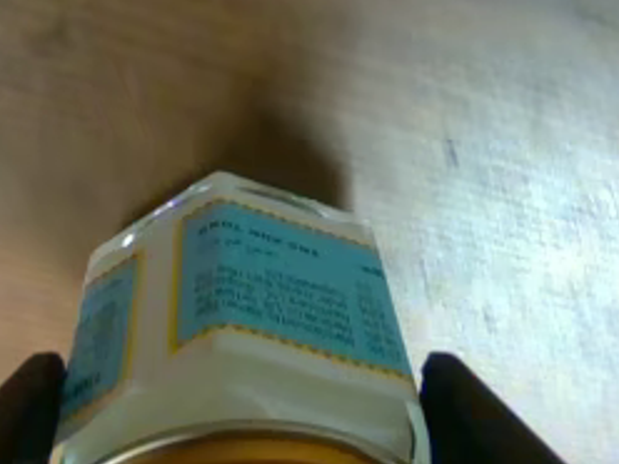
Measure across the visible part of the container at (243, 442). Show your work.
True span ≈ 3.6 cm
Opposite edges: (71, 365), (408, 365)
Span in the image = 408 − 71 = 337 px
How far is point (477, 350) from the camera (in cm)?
13.3
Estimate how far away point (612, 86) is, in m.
0.106
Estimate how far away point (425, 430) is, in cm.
8.2
